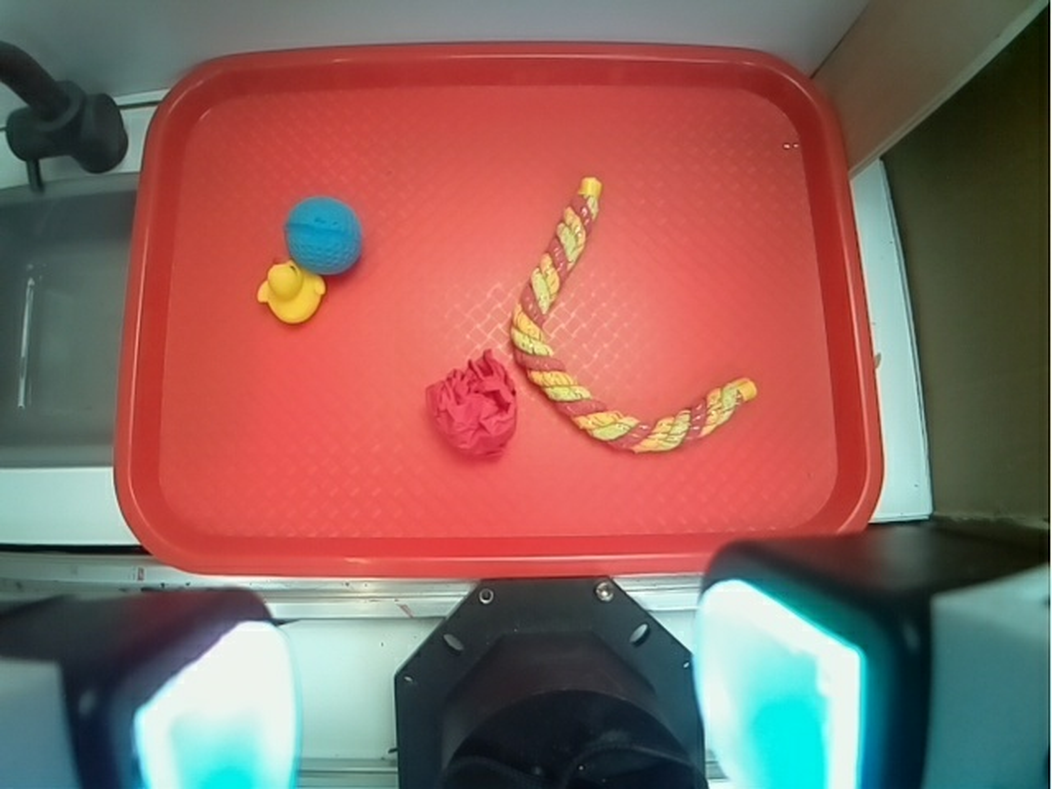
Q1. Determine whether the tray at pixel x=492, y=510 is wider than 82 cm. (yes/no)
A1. no

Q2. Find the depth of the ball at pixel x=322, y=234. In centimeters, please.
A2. 26.5 cm

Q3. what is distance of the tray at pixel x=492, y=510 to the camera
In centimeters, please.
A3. 27.8 cm

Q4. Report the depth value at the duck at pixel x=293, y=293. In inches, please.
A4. 10.9 in

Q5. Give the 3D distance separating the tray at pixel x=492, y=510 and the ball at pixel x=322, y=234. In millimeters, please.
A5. 162 mm

